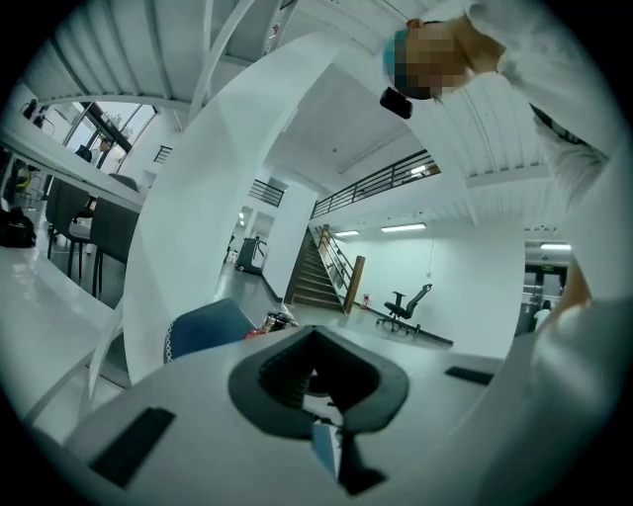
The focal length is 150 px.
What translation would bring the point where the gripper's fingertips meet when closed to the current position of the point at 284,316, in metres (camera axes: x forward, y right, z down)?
(0.146, -0.061, 0.062)

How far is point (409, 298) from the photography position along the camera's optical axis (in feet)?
9.184

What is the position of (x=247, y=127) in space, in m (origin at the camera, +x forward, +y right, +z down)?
(0.325, -0.184, -0.351)

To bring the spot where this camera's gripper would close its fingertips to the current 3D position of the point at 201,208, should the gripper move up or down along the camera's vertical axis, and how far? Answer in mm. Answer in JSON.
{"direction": "up", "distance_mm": 161}

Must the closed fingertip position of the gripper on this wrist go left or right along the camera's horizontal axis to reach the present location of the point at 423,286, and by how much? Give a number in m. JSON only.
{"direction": "right", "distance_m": 2.128}

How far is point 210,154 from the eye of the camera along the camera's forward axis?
29.0cm

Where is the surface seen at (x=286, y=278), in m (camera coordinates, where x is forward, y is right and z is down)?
(2.441, -0.456, 0.416)

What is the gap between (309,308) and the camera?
2.495 metres

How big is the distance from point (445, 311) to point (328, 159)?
5881mm

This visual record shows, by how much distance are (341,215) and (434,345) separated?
362.8 cm

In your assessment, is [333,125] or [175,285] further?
[333,125]

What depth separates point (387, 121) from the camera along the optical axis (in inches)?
115.31

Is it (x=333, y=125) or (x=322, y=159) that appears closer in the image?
(x=333, y=125)

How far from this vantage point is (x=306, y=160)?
5.160m

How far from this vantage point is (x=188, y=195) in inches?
10.94

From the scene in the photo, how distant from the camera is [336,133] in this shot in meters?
3.906

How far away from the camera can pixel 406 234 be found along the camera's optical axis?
330.0 centimetres

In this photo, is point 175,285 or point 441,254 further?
point 441,254

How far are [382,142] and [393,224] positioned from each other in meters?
2.583

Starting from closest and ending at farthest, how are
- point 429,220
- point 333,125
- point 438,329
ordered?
point 438,329 → point 429,220 → point 333,125

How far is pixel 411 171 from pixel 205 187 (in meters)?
3.521

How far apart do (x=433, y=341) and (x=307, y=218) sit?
323.3cm

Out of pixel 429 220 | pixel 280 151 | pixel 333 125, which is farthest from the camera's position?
pixel 280 151

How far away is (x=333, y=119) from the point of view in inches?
134.62

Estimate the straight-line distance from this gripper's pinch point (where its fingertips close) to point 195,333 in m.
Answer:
0.291

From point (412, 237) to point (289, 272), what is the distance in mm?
2901

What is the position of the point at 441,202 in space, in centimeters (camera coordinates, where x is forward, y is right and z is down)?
(200.4, 216.0, -86.8)
